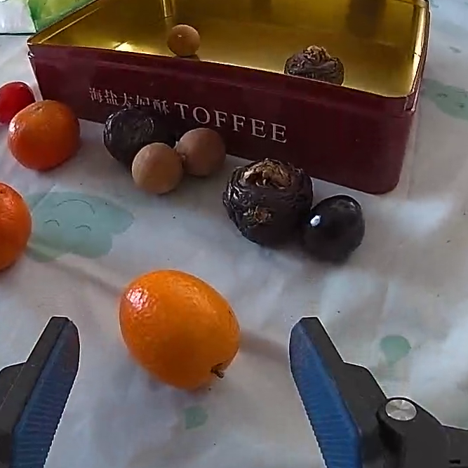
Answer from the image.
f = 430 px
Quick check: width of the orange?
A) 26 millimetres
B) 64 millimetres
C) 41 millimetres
C) 41 millimetres
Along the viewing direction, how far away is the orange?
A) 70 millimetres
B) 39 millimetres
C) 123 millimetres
C) 123 millimetres
